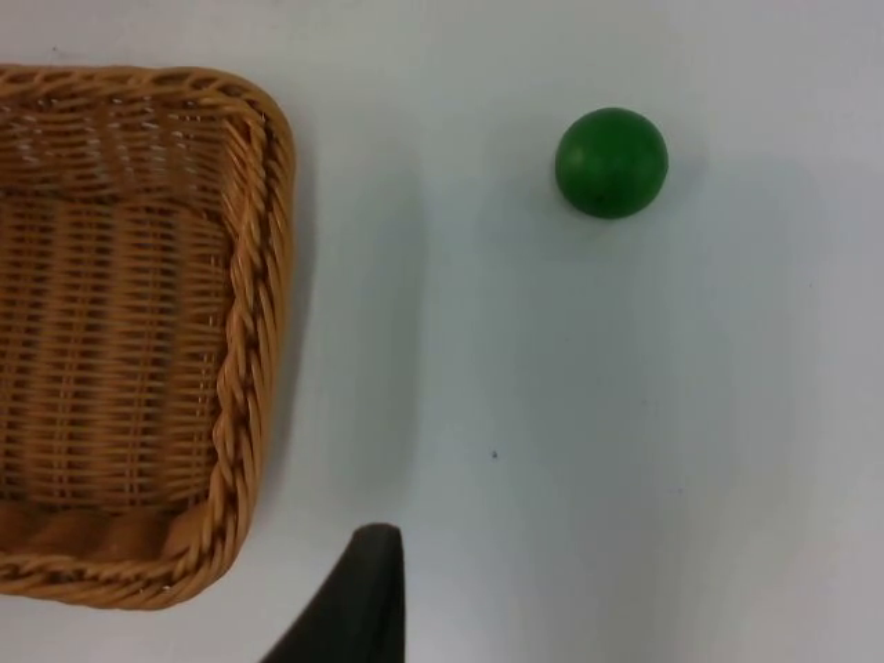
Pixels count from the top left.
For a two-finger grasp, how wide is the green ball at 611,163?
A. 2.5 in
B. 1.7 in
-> B.
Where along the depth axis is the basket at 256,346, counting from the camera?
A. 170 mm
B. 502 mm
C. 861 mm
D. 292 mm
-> D.
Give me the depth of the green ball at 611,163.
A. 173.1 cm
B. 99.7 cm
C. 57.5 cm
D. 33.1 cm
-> D.
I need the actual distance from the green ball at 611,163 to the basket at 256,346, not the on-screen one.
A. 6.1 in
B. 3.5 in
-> A.
